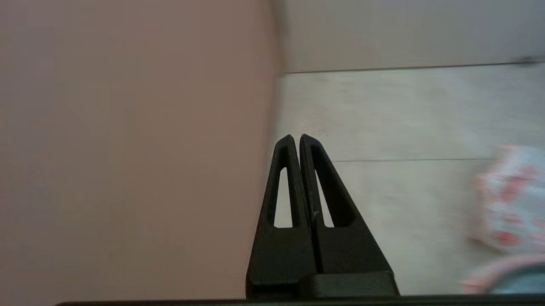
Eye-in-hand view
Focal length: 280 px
For this image, determine the depth of pixel (427,29). (Unit: m) Tell me briefly.
From the lens, pixel (427,29) is about 1.036 m away.
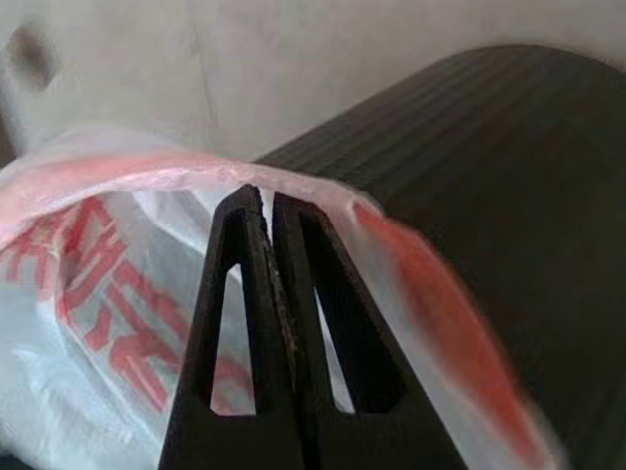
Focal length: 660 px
For this image, determine the depth of pixel (51,112). (Unit: m) Tell me briefly.
From the lens, pixel (51,112) is about 0.618 m away.
